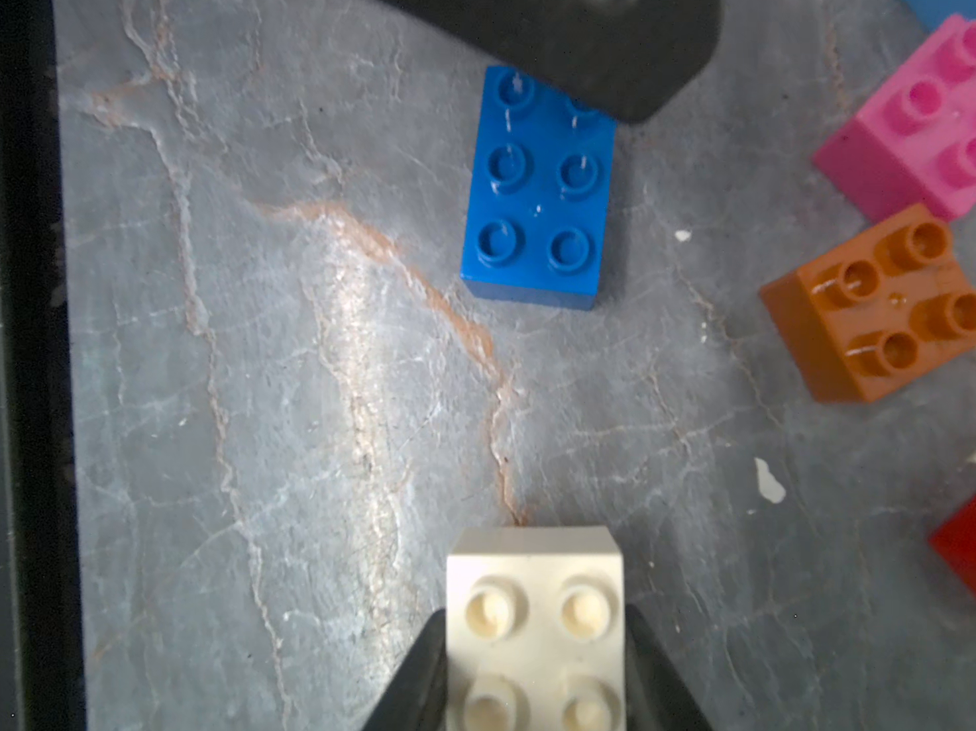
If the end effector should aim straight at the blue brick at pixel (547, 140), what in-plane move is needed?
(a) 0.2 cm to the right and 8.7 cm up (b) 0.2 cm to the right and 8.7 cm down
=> (a)
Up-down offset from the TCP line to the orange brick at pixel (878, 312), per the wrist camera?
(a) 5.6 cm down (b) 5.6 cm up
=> (b)
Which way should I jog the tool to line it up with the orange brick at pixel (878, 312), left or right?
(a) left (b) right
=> (b)
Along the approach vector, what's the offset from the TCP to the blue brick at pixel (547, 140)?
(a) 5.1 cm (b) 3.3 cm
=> (a)
